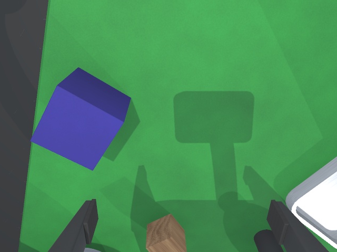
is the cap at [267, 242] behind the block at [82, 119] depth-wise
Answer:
Yes
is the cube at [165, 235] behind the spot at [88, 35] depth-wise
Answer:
Yes
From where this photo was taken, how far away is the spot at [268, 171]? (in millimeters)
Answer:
227 mm from the camera.
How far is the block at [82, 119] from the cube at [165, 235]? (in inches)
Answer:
Somewhere around 5.3 in.
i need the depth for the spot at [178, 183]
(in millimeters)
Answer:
The spot at [178, 183] sits about 230 mm away.
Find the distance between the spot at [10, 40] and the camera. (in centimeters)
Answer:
77.2 cm.
